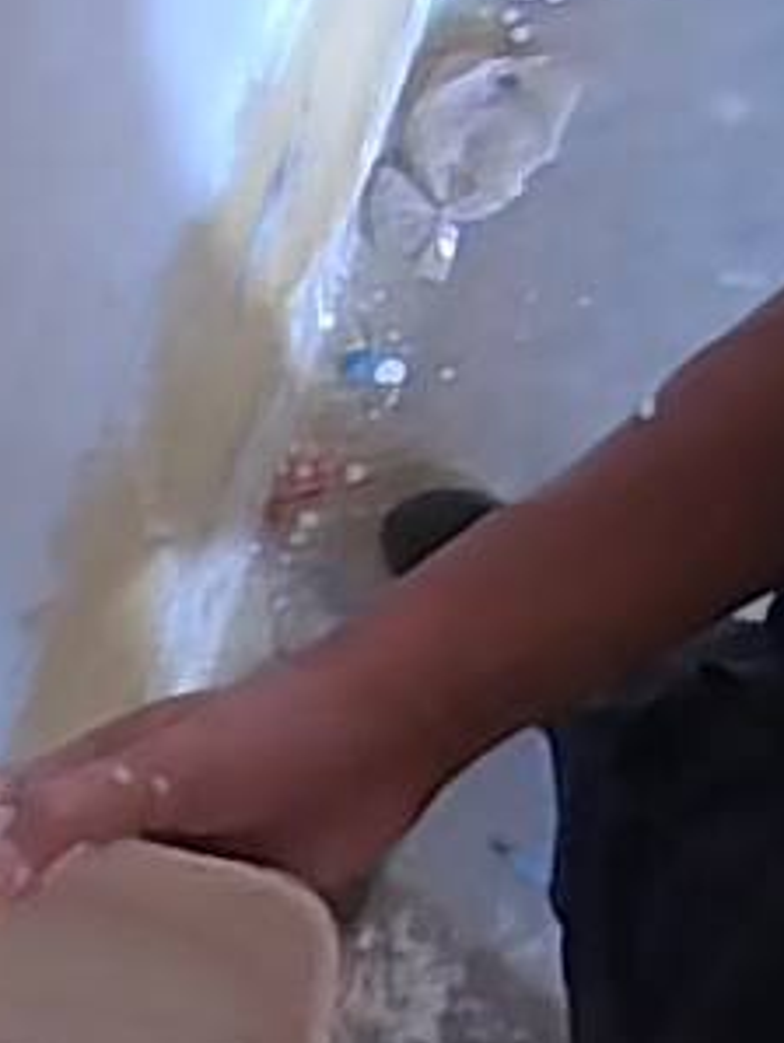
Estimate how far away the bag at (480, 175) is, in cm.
171.5
